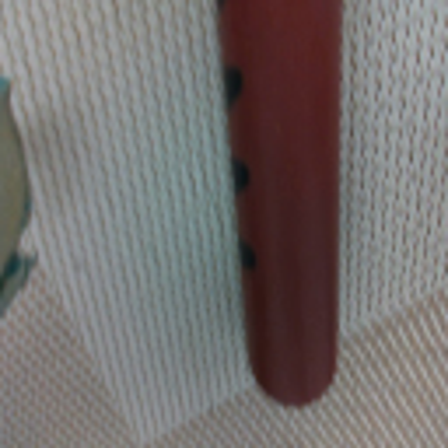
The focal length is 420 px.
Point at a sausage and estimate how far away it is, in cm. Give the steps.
Location: (285, 194)
Opposite edges: (239, 203), (337, 203)
Apparent size = 337 − 239 = 98 px
Physical size ≈ 1.7 cm
Distance from the camera = focal length × physical size ÷ apparent size = 420 × 1.7 ÷ 98 = 7.3 cm
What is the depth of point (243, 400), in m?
0.11
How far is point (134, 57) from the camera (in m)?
0.08
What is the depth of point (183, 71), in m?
0.08
